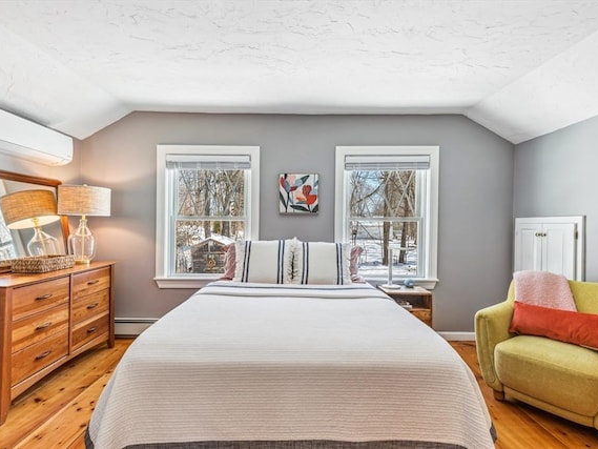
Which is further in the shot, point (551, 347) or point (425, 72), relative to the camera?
point (425, 72)

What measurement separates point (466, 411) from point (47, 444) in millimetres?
2102

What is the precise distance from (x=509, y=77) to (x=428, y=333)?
2164 mm

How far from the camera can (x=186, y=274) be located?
3418mm

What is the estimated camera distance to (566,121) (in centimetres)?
271

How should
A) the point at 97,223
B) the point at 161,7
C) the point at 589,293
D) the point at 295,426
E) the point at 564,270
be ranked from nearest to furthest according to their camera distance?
the point at 295,426, the point at 161,7, the point at 589,293, the point at 564,270, the point at 97,223

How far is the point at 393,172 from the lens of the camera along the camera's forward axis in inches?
136

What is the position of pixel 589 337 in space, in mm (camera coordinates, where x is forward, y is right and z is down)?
(2009, 1772, 688)

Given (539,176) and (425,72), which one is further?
(539,176)

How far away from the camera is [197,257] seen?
3474 mm

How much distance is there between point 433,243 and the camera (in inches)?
132

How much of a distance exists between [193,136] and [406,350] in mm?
2870

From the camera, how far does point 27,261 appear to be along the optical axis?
7.89 ft

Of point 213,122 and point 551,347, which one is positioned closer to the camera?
point 551,347

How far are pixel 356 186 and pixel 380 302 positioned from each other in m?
1.61

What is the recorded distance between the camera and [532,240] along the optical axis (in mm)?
3083

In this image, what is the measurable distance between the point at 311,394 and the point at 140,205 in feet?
9.12

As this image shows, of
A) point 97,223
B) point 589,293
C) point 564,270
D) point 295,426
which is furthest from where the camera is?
point 97,223

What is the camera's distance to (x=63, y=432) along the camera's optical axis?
1871mm

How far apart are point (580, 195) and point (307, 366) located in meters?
2.71

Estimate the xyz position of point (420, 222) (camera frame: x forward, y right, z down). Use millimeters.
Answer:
(3443, 1273, -21)

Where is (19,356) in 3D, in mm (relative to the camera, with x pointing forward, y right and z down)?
(2059, -1736, 823)

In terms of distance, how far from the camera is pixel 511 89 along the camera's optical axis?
107 inches
